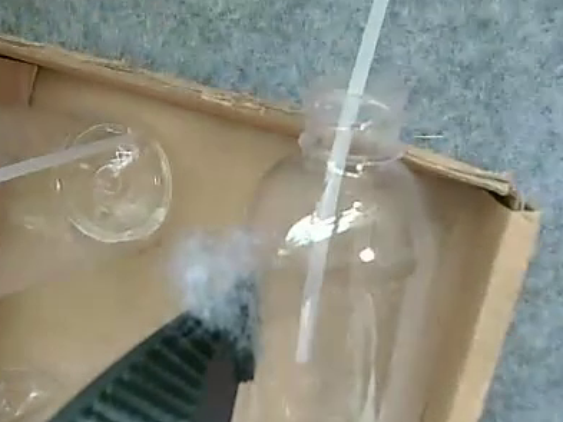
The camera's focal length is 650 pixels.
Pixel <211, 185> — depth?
Around 183 mm.
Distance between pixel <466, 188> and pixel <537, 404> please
The distance is about 59 mm.
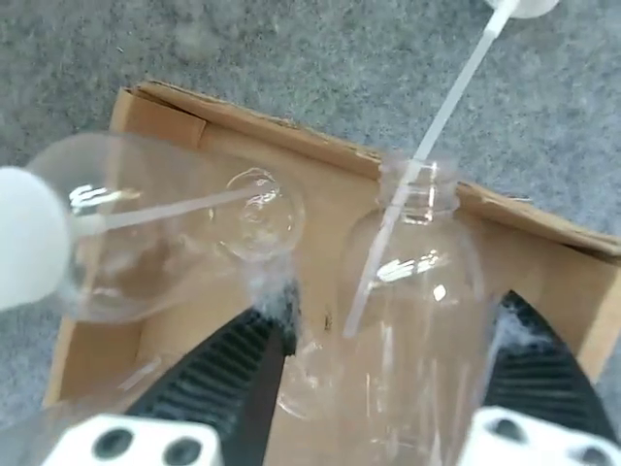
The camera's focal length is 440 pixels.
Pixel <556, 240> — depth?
Around 129 mm.
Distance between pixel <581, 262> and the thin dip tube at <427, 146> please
The distance is about 59 mm.
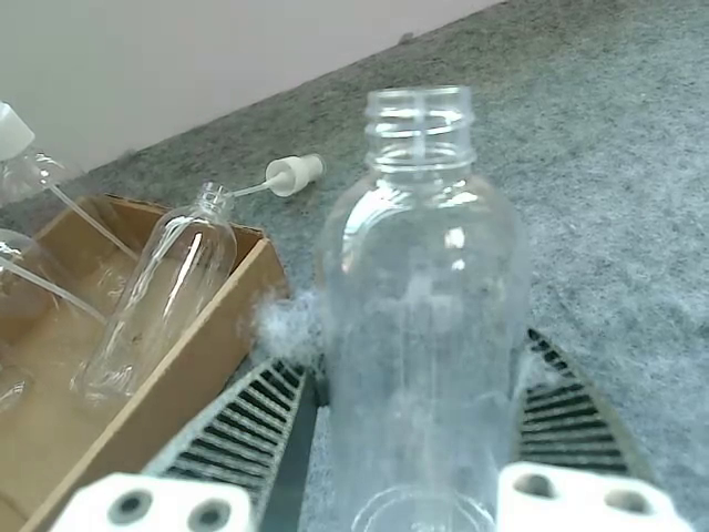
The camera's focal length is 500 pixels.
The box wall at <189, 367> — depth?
Around 213 mm.
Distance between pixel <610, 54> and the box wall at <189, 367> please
The distance is about 356 mm.
